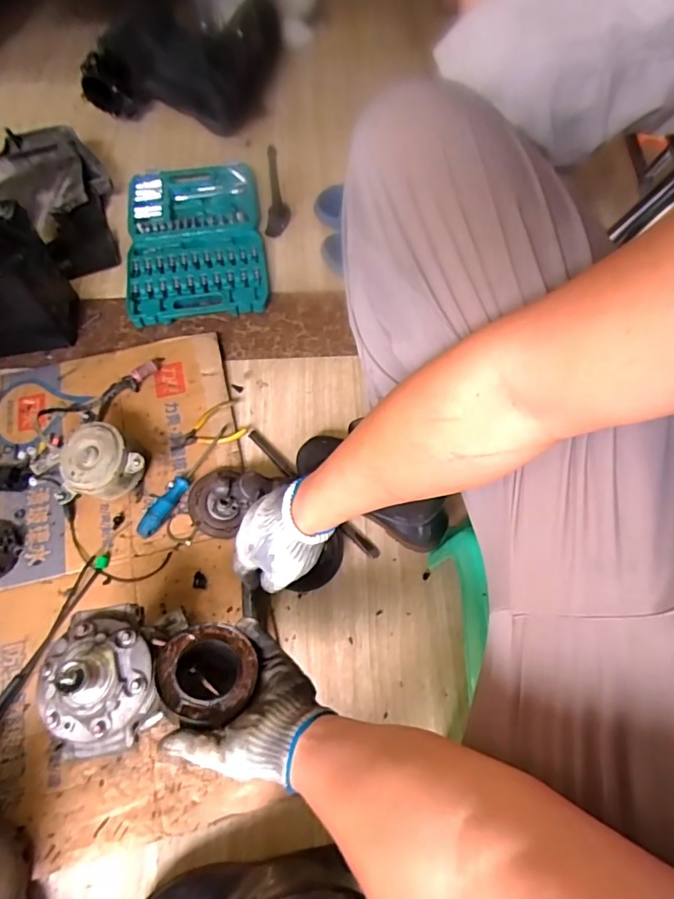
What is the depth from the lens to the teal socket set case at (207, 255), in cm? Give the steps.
Edge pixels: (199, 167), (199, 316)
Actual size across the view: about 29.0 cm
Size in pixels = 316 - 167 = 149 px
Focal length: about 510 px
Depth = focal length * actual size / size in pixels = 510 * 29.0 / 149 = 99.3 cm
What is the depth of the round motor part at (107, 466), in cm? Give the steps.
Edge pixels: (58, 460), (145, 460)
Actual size across the view: about 12.7 cm
Size in pixels = 145 - 58 = 87 px
Depth = focal length * actual size / size in pixels = 510 * 12.7 / 87 = 74.4 cm
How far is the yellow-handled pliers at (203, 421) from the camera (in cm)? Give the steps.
Edge pixels: (170, 450), (239, 397)
Actual size across the view: about 13.7 cm
Size in pixels = sqrt((239 - 170)^2 + (450 - 397)^2) = 87 px
Depth = focal length * actual size / size in pixels = 510 * 13.7 / 87 = 80.3 cm
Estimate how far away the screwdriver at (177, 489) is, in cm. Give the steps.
Edge pixels: (228, 426), (137, 528)
Actual size across the view: about 20.4 cm
Size in pixels = sqrt((228 - 137)^2 + (528 - 426)^2) = 137 px
Depth = focal length * actual size / size in pixels = 510 * 20.4 / 137 = 75.9 cm
